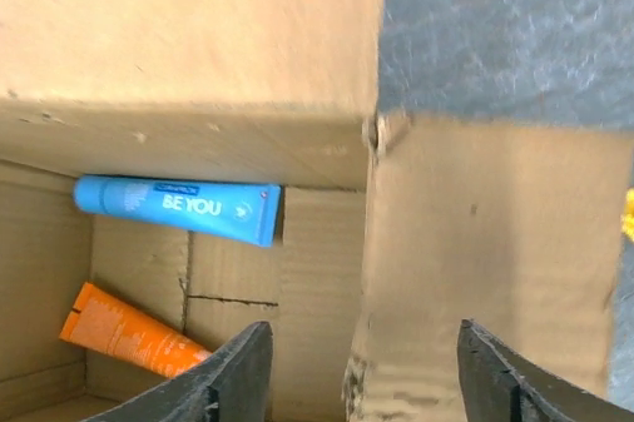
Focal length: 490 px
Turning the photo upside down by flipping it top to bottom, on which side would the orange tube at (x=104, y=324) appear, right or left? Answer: left
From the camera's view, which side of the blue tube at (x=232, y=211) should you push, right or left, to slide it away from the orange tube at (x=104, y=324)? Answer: left
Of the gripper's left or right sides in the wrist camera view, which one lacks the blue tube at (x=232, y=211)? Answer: right
